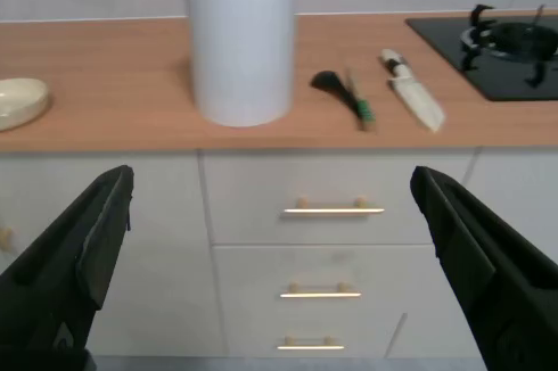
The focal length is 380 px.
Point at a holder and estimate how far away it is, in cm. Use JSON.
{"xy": [239, 49], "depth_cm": 43.5}
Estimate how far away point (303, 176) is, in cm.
53.5
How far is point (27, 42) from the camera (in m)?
0.818
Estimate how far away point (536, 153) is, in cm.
50.2
